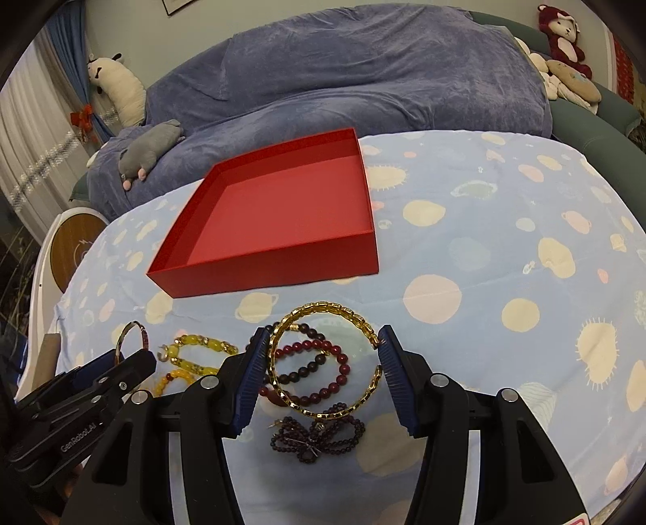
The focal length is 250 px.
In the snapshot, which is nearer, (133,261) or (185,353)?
(185,353)

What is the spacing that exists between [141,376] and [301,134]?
835mm

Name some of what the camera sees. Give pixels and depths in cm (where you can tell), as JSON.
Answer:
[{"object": "dark red beads", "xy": [315, 367], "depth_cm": 17.3}, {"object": "red plush monkey", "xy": [562, 30]}]

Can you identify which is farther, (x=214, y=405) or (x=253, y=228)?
(x=253, y=228)

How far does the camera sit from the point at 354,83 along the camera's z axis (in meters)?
0.894

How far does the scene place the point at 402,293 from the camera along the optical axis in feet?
0.643

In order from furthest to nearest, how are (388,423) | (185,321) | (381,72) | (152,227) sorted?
(381,72) → (152,227) → (185,321) → (388,423)

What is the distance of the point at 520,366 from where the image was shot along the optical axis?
0.129m

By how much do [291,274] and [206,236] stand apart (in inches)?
7.11

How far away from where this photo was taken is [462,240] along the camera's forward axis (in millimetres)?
213

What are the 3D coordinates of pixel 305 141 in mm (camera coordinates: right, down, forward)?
(-30, -197, 344)

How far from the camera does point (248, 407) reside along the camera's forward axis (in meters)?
0.073

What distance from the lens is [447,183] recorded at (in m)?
0.271

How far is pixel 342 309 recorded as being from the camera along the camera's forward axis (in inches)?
5.17

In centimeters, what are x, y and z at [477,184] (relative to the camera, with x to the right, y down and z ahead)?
(19.2, -11.0, 25.8)

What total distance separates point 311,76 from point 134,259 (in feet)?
3.550

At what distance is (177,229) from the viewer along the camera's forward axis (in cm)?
27.9

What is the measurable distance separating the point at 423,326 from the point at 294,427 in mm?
118
